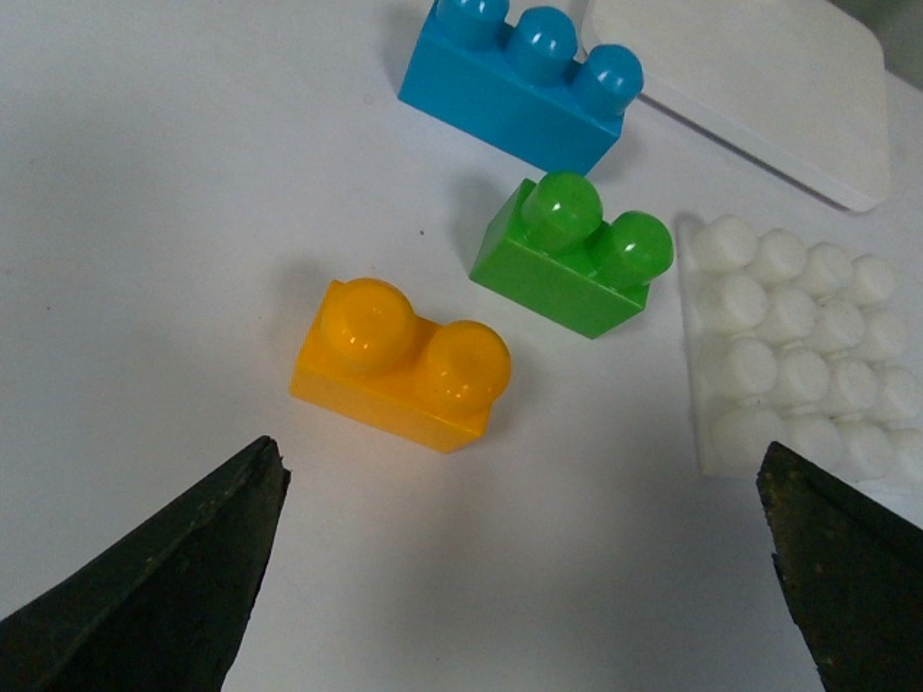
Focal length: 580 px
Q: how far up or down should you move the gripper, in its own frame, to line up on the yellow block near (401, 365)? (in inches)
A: The gripper should go 0.9 inches down.
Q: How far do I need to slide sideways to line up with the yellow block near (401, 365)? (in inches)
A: Around 1.1 inches left.
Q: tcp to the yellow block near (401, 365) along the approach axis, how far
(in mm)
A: Roughly 71 millimetres ahead of the tips.
